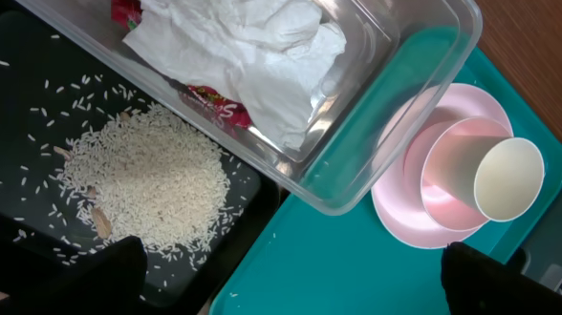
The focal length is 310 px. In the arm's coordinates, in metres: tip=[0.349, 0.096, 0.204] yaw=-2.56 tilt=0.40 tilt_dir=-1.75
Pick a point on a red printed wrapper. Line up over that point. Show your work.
Red printed wrapper: at (229, 111)
Spot straight below the gripper: (244, 163)
Error right in the image: about -0.004 m
Error up in the image: about 0.032 m
Image right, in the arm's axes = (cos(yaw), sin(yaw)) = (cos(-2.56), sin(-2.56)) = (-0.836, -0.549)
Image up, in the arm's axes = (-sin(yaw), cos(yaw)) = (0.549, -0.836)
Move = error right * image right + error up * image up = -0.004 * (-0.836, -0.549) + 0.032 * (0.549, -0.836) = (0.021, -0.025) m
New position = tip + move = (0.349, 0.096) + (0.021, -0.025) = (0.370, 0.071) m
Length of the move = sqrt(0.021^2 + (-0.025)^2) = 0.033 m
Already lined up (within 0.02 m)? 0.033 >= 0.02, so no
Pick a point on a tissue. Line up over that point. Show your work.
Tissue: at (238, 39)
Spot straight below the gripper: (244, 163)
Error right in the image: about 0.002 m
Error up in the image: about 0.086 m
Image right, in the arm's axes = (cos(yaw), sin(yaw)) = (cos(-2.56), sin(-2.56)) = (-0.836, -0.549)
Image up, in the arm's axes = (-sin(yaw), cos(yaw)) = (0.549, -0.836)
Move = error right * image right + error up * image up = 0.002 * (-0.836, -0.549) + 0.086 * (0.549, -0.836) = (0.046, -0.073) m
New position = tip + move = (0.349, 0.096) + (0.046, -0.073) = (0.395, 0.023) m
Length of the move = sqrt(0.046^2 + (-0.073)^2) = 0.086 m
Already lined up (within 0.02 m)? 0.086 >= 0.02, so no
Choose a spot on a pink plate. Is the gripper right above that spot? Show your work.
Pink plate: at (467, 101)
Spot straight below the gripper: (244, 163)
Error right in the image: about 0.253 m
Error up in the image: about 0.039 m
Image right, in the arm's axes = (cos(yaw), sin(yaw)) = (cos(-2.56), sin(-2.56)) = (-0.836, -0.549)
Image up, in the arm's axes = (-sin(yaw), cos(yaw)) = (0.549, -0.836)
Move = error right * image right + error up * image up = 0.253 * (-0.836, -0.549) + 0.039 * (0.549, -0.836) = (-0.190, -0.172) m
New position = tip + move = (0.349, 0.096) + (-0.190, -0.172) = (0.159, -0.076) m
Length of the move = sqrt((-0.190)^2 + (-0.172)^2) = 0.256 m
Lined up (within 0.02 m)? 0.256 >= 0.02, so no
